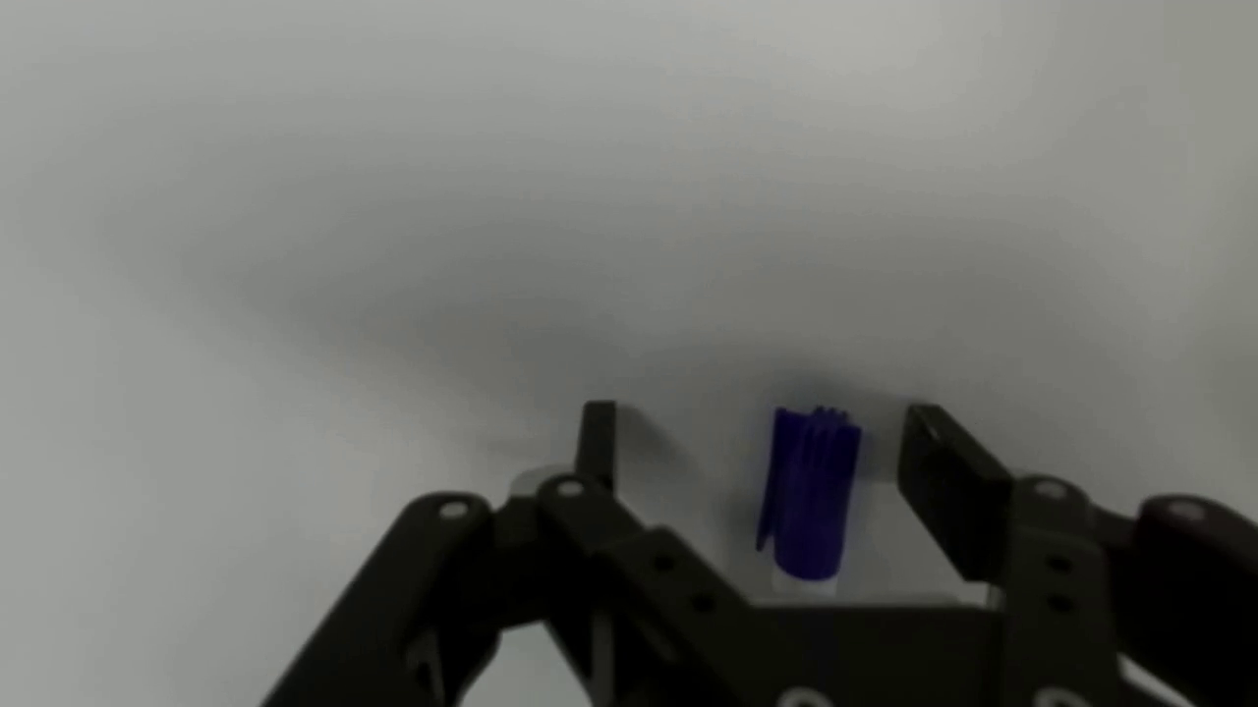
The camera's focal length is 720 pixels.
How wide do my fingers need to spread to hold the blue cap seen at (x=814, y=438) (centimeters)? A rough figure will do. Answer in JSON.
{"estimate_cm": 2}
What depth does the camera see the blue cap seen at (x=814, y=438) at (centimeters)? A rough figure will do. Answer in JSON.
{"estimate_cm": 15}
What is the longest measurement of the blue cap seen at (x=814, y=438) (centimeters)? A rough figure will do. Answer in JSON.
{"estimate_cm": 4}
